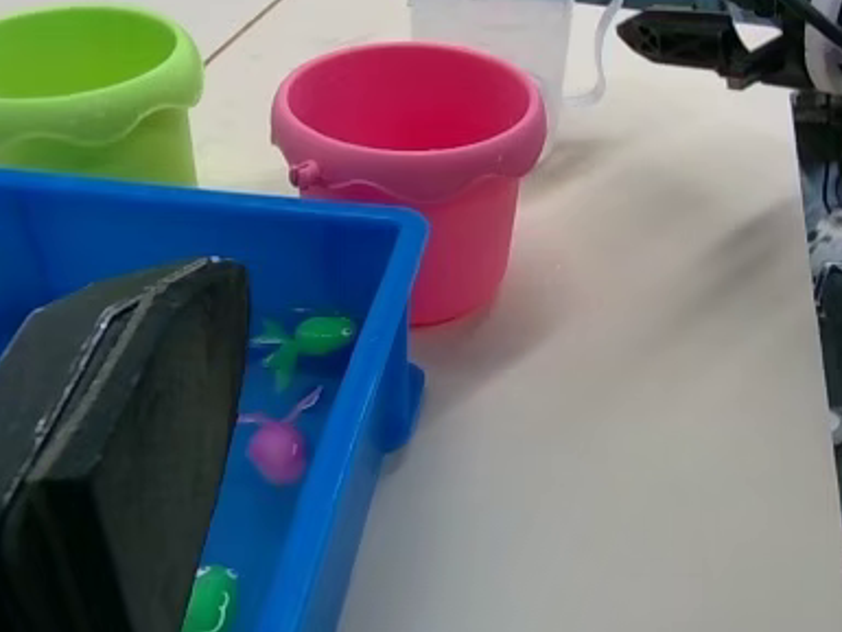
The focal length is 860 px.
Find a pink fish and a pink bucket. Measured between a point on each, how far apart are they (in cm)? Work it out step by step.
Pink fish: pixel (278, 445), depth ≈ 28.5 cm
Pink bucket: pixel (434, 127), depth ≈ 38.8 cm
Gap in the image plane ≈ 13.8 cm
Depth gap = 38.8 - 28.5 = 10.3 cm
Distance = √(gap in the image plane² + depth gap²) = √(13.8² + 10.3²) = 17.2 cm
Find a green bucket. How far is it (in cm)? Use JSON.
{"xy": [92, 121], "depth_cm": 32.9}
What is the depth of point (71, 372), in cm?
6.4
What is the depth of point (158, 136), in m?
0.355
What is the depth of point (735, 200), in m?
0.422
